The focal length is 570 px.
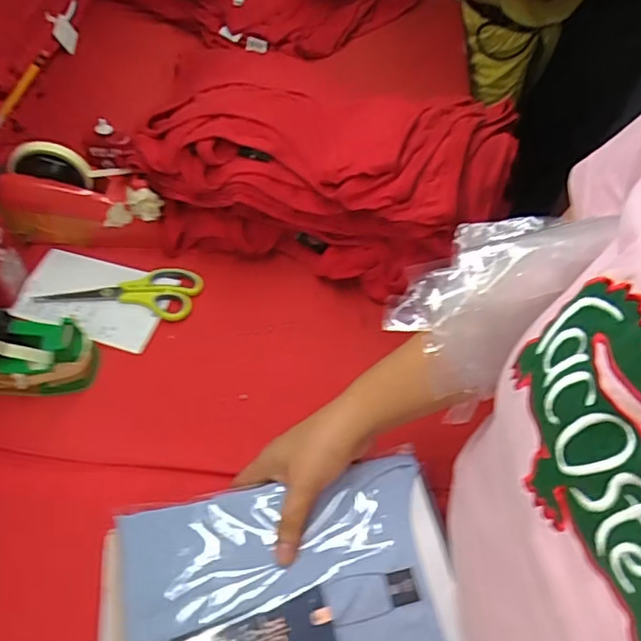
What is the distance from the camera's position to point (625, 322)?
0.235 m

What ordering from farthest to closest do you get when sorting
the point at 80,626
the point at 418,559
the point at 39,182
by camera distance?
1. the point at 39,182
2. the point at 80,626
3. the point at 418,559

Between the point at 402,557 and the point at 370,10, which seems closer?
the point at 402,557

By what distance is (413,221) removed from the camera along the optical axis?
64.0 centimetres

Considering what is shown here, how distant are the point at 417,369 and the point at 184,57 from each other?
2.216 ft

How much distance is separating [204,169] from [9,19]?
47.6cm

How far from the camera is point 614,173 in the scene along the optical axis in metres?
0.351

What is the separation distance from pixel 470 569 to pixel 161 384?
0.371 meters

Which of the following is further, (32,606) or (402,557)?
(32,606)

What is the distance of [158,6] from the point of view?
0.973 meters

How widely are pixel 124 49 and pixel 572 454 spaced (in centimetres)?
90.9

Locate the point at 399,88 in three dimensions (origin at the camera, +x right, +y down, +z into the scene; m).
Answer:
(0.164, -0.480, 1.177)

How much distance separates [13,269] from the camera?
0.640 metres

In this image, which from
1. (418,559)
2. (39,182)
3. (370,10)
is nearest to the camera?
(418,559)

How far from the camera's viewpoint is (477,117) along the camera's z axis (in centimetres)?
76.2

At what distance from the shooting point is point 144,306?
669 mm

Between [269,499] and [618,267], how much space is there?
0.344 metres

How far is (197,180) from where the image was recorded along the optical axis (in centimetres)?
66.2

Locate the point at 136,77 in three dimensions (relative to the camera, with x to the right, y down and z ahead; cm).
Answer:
(-29.0, -38.4, 89.9)

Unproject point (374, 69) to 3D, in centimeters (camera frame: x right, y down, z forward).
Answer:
(10.5, -49.3, 111.8)

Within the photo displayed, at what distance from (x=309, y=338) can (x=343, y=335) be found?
41 mm

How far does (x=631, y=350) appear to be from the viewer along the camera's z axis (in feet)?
0.722

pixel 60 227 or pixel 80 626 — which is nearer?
pixel 80 626
